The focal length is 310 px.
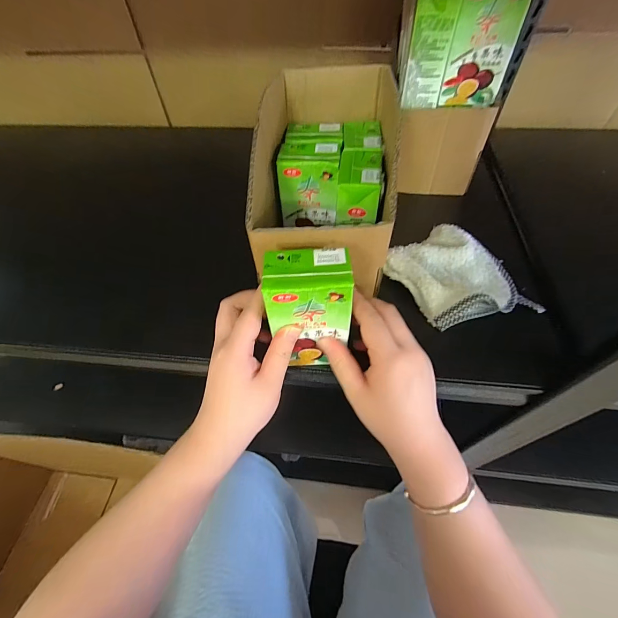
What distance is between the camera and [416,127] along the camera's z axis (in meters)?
0.375

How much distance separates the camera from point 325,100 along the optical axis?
34.9 cm

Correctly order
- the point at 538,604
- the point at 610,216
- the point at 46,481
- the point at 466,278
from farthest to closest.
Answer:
the point at 46,481 > the point at 610,216 > the point at 466,278 > the point at 538,604

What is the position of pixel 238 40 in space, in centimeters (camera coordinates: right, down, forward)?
(-12.6, -47.5, 55.1)

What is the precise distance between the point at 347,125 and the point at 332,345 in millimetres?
262

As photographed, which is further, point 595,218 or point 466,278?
point 595,218

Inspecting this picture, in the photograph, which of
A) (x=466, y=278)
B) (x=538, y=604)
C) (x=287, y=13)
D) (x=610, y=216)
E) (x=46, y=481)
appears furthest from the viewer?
(x=46, y=481)

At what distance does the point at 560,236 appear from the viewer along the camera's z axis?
67.3cm

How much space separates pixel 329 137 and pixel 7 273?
1.897ft

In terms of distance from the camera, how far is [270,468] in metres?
0.588

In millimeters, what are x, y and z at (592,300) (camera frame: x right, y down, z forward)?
(579, -18, 634)

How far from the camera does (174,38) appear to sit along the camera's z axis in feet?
1.795

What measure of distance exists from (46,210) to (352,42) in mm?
608

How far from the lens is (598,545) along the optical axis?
1.158m

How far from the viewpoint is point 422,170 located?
41.7 cm

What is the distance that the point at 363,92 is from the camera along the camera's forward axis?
0.343m

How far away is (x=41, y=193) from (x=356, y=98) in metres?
0.567

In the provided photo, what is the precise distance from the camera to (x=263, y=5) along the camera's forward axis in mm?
509

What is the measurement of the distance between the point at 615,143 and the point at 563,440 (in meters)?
0.893

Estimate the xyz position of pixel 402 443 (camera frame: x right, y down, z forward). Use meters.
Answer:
(0.073, 0.104, 0.240)

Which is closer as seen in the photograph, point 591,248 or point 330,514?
point 591,248

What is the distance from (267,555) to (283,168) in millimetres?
499
